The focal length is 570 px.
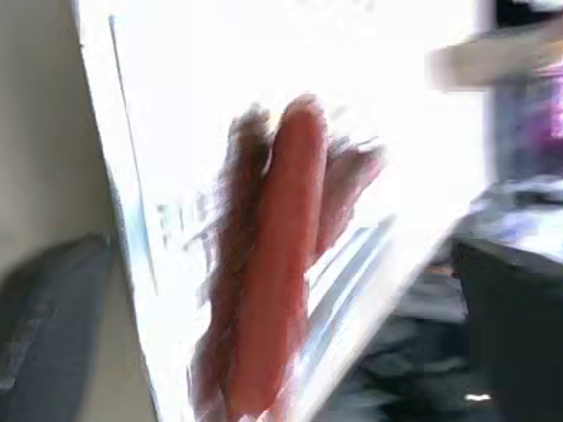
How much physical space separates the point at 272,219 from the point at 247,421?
0.158 feet

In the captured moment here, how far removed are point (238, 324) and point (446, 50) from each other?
0.35 m

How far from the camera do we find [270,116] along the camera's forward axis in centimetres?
17.0

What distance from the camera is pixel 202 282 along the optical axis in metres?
0.14

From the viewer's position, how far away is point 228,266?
0.479 ft

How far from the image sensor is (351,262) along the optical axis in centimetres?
24.2

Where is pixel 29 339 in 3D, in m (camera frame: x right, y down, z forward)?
(-0.029, 0.015, 0.062)

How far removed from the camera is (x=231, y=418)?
134 mm

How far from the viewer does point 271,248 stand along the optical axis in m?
0.14

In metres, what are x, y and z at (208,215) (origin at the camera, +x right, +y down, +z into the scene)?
(-0.018, 0.001, 0.140)

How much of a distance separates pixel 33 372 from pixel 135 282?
46 mm

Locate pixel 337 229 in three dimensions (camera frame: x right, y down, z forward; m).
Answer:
(0.017, 0.006, 0.176)

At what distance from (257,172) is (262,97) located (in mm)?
22

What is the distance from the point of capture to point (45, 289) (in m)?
0.07

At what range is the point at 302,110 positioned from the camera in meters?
0.15

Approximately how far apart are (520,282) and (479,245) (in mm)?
17

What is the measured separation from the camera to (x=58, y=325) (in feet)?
0.23
